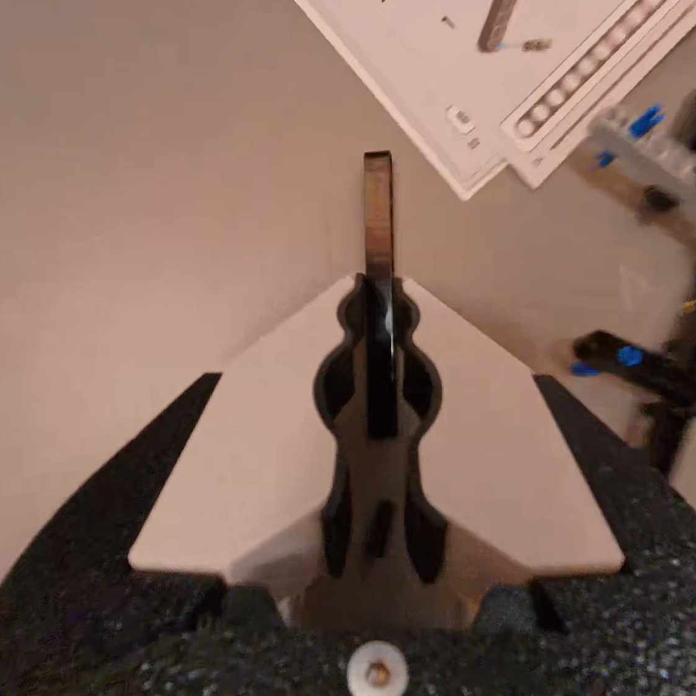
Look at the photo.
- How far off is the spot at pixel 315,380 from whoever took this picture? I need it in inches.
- 3.7 in
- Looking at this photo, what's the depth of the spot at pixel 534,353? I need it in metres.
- 0.161 m
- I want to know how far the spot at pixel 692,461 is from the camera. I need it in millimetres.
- 166 mm
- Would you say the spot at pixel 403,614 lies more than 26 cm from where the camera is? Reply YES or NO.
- NO
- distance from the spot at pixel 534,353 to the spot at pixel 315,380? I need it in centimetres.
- 9.5 cm
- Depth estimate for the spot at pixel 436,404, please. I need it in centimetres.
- 9.1 cm
